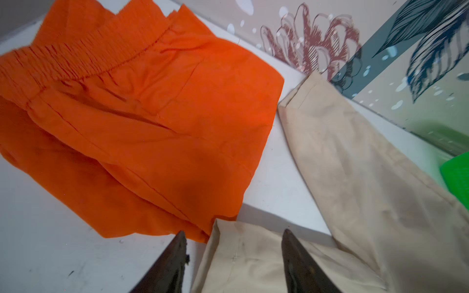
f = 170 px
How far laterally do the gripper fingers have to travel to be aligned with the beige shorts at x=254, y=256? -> right: 0.8 in
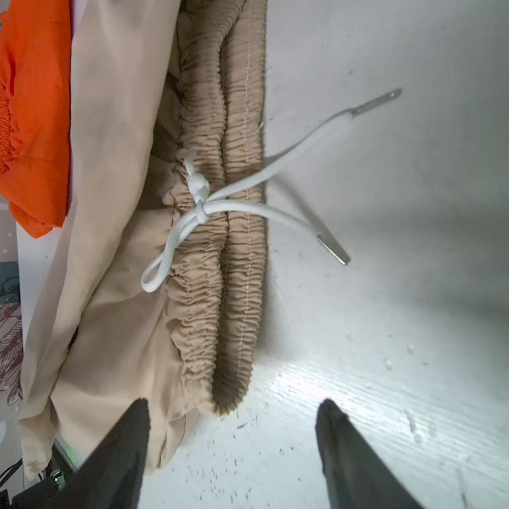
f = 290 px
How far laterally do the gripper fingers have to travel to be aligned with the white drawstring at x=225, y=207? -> left: 0.1 in
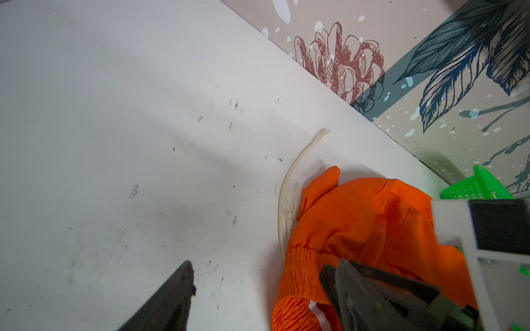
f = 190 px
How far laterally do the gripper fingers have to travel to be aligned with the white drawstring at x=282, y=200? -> right: 1.1 in
